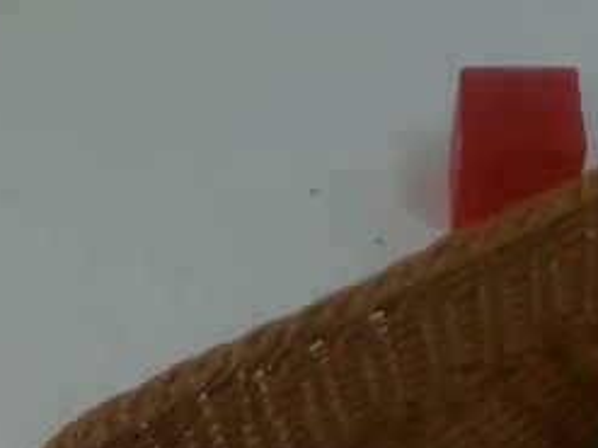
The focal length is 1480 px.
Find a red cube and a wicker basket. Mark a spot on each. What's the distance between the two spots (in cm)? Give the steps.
Red cube: pixel (519, 134), depth: about 58.7 cm
Wicker basket: pixel (410, 422), depth: about 54.3 cm
Gap in the image plane: about 12.1 cm
Depth gap = 58.7 - 54.3 = 4.4 cm
Distance = sqrt(gap in the image plane^2 + depth gap^2) = sqrt(12.1^2 + 4.4^2) = 12.9 cm
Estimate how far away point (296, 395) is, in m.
0.52
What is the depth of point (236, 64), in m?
0.71
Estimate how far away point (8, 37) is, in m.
0.73
